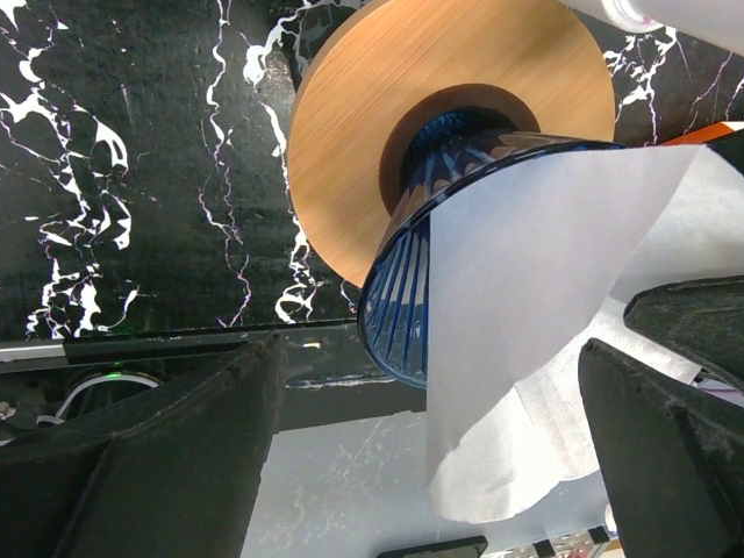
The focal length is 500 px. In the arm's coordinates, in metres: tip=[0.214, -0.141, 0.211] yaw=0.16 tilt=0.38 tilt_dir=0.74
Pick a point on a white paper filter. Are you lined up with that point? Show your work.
White paper filter: at (644, 197)
Where the gripper would land: (430, 343)
Error right in the image ≈ 0.045 m
Error up in the image ≈ 0.052 m
Image right, in the arm's axes = (cos(yaw), sin(yaw)) = (cos(0.16), sin(0.16)) = (0.987, 0.159)
Image up, in the arm's axes = (-sin(yaw), cos(yaw)) = (-0.159, 0.987)
Move = error right * image right + error up * image up = 0.045 * (0.987, 0.159) + 0.052 * (-0.159, 0.987) = (0.036, 0.058) m
Goal = tip + move = (0.214, -0.141) + (0.036, 0.058) = (0.250, -0.083) m
Distance to move = sqrt(0.036^2 + 0.058^2) = 0.068 m
Lined up (within 0.02 m)? 0.068 >= 0.02, so no
